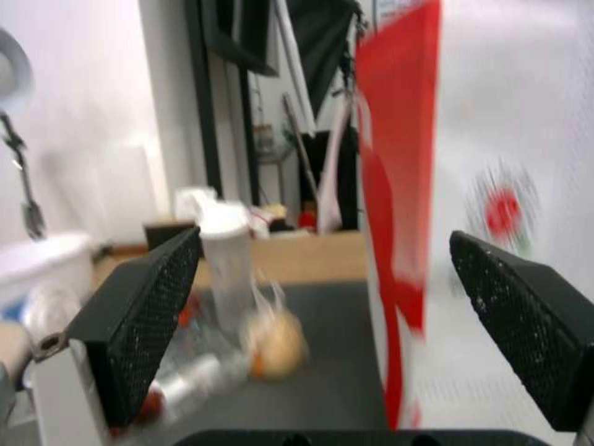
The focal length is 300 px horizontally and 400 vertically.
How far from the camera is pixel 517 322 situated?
86 mm

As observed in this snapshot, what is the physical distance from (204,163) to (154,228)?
274 millimetres

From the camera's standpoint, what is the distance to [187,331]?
0.488m

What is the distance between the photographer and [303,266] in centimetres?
69.0

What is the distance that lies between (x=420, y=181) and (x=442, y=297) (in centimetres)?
5.9

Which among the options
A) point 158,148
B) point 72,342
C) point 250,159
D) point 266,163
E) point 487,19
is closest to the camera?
point 72,342

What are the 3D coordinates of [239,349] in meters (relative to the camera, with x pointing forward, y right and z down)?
(0.455, -0.090, 0.140)

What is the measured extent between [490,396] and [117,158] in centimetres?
89.7

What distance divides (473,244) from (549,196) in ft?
0.356

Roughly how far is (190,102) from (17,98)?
0.474 m

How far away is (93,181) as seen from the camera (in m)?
0.894

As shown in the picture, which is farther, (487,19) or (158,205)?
(158,205)

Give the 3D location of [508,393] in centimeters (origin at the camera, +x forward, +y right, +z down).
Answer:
(20.1, 14.1, 8.4)

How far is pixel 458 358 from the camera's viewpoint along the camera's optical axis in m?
0.201

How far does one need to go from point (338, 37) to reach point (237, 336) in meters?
1.165

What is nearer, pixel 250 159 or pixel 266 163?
pixel 250 159

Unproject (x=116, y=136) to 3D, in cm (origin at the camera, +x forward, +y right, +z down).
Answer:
(85.5, -52.2, -19.2)

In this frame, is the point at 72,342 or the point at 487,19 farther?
the point at 487,19

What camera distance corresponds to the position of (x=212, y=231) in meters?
0.460

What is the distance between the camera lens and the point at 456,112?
0.561 feet

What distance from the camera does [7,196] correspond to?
0.936 m

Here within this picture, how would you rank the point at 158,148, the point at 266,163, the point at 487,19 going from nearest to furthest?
1. the point at 487,19
2. the point at 158,148
3. the point at 266,163

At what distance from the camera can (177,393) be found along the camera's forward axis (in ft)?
1.298
